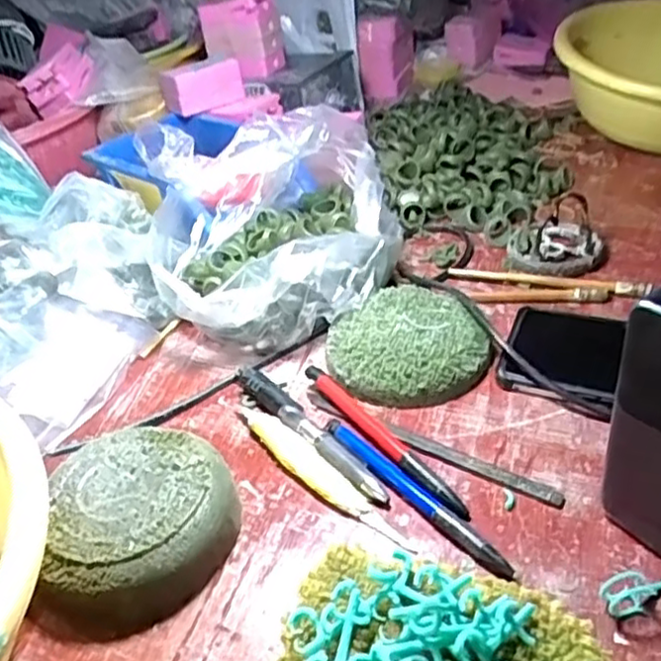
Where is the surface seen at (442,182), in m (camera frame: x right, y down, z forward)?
(0.101, -0.133, 0.621)

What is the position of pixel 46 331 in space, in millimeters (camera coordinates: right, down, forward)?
(-206, 1, 501)

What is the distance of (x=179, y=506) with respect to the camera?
0.34 metres

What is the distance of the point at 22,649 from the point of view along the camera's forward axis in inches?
12.92

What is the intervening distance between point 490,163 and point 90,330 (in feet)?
1.25

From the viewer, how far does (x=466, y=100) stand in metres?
0.79

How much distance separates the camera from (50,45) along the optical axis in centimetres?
84.1

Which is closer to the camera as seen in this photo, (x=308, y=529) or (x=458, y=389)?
(x=308, y=529)

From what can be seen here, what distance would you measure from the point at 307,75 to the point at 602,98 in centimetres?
28.5

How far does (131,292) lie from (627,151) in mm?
471

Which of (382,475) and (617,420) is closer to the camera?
(617,420)

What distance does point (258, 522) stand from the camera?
371 millimetres

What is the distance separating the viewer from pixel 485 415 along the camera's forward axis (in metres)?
0.41

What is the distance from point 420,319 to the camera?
1.509 ft

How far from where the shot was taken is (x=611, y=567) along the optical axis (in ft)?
1.06

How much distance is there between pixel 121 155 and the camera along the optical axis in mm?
618

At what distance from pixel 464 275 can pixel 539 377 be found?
135mm

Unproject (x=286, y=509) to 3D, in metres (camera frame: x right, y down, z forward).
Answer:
(-0.024, 0.097, 0.375)

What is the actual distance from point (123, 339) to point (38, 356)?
0.06 meters

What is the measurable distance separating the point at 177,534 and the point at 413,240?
337mm

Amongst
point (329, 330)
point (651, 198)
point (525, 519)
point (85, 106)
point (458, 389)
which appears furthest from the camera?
point (85, 106)

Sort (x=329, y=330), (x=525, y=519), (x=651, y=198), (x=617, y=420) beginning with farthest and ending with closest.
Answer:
(x=651, y=198) > (x=329, y=330) > (x=525, y=519) > (x=617, y=420)

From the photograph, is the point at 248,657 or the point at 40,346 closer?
the point at 248,657
